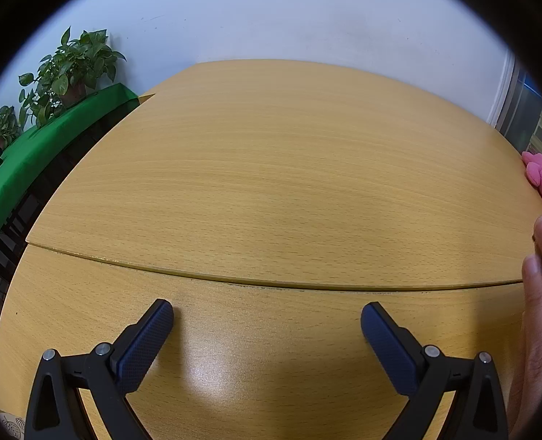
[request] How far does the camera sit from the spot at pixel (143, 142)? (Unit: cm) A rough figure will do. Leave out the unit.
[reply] 26
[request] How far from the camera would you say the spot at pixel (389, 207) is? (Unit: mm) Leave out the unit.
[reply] 178
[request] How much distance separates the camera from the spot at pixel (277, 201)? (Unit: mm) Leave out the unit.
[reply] 182
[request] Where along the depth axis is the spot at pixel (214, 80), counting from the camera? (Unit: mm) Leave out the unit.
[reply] 463
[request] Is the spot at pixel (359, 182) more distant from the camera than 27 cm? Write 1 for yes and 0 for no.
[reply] 0
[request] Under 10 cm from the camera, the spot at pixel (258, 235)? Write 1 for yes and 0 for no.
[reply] 0
